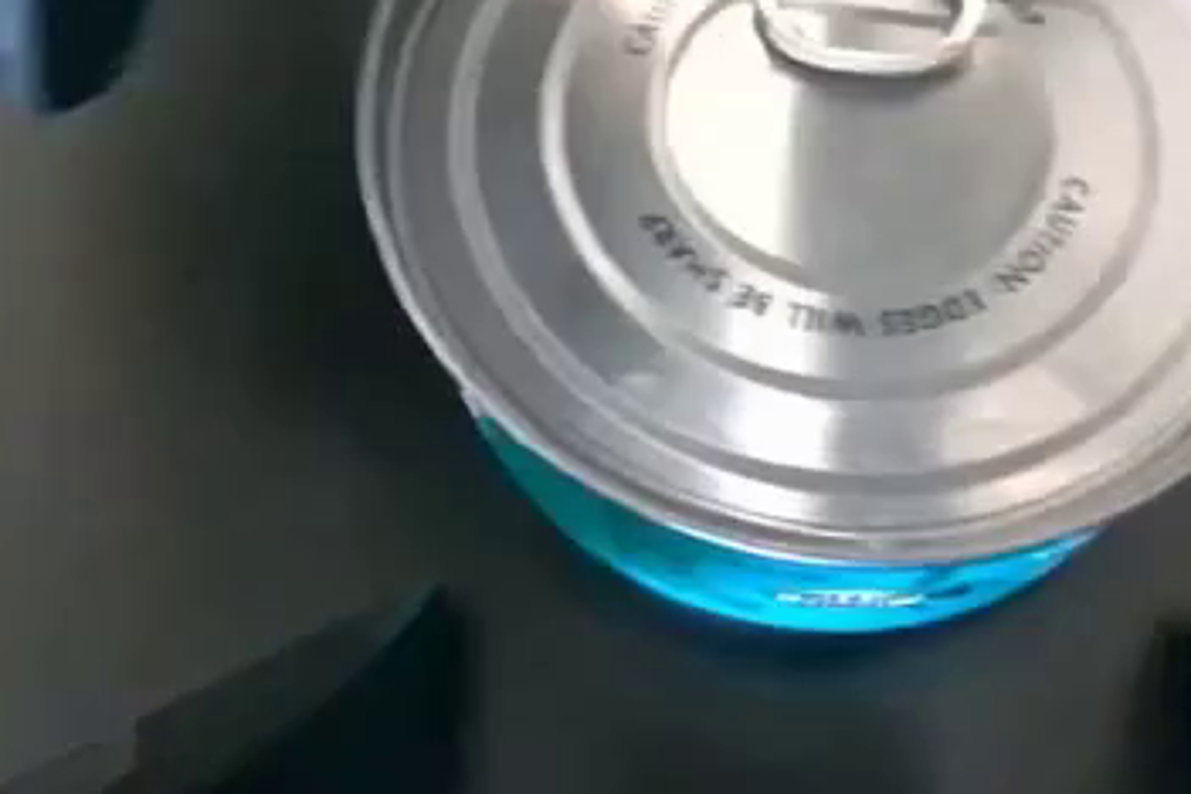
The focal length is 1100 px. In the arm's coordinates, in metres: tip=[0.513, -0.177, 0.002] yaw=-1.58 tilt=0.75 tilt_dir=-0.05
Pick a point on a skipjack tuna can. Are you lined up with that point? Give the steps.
Skipjack tuna can: pixel (863, 208)
Where the gripper would land if lowered straight down: (830, 632)
Gap right in the picture ≈ 0.000 m
Gap up in the picture ≈ 0.024 m
Picture right, in the arm's axes = (cos(yaw), sin(yaw)) = (cos(-1.58), sin(-1.58)) = (-0.009, -1.000)
Picture up, in the arm's axes = (-sin(yaw), cos(yaw)) = (1.000, -0.009)
Move = gap right · picture right + gap up · picture up = 0.000 · (-0.009, -1.000) + 0.024 · (1.000, -0.009) = (0.024, 0.000) m
New position = tip + move = (0.513, -0.177) + (0.024, 0.000) = (0.537, -0.177) m
Length of the move = √(0.024² + 0.000²) = 0.024 m
Lined up (within 0.02 m)? 0.024 ≥ 0.02, so no
